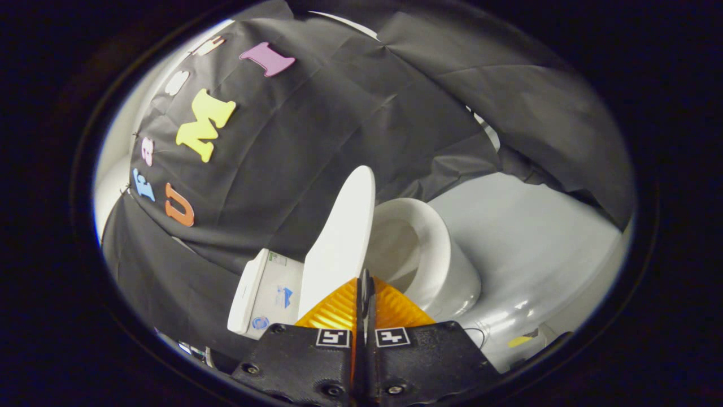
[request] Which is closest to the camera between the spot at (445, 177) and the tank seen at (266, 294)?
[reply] tank seen at (266, 294)
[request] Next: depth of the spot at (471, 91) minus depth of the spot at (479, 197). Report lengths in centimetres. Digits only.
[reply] -29.7
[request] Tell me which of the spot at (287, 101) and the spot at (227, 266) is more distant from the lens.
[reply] spot at (227, 266)
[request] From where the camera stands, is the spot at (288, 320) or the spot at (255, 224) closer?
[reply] spot at (288, 320)
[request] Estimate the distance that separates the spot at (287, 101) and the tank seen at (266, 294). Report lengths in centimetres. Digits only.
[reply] 90.1
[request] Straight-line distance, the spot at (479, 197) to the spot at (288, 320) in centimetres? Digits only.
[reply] 93.1
